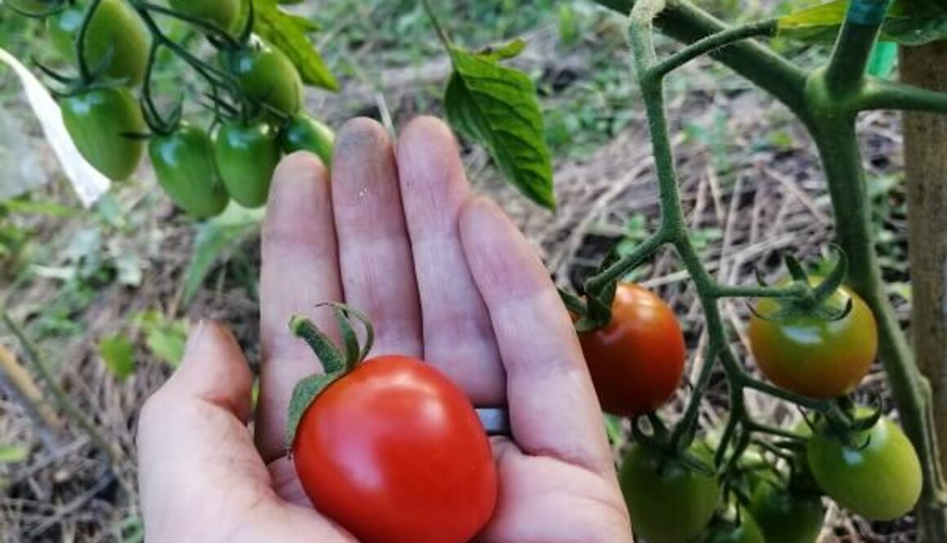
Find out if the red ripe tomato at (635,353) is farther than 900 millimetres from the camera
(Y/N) N
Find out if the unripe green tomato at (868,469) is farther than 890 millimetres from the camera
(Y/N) N
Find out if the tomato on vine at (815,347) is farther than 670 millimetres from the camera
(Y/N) N
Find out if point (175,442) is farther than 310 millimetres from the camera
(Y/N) Y
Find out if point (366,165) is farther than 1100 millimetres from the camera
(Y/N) N
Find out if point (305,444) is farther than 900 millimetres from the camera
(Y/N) N
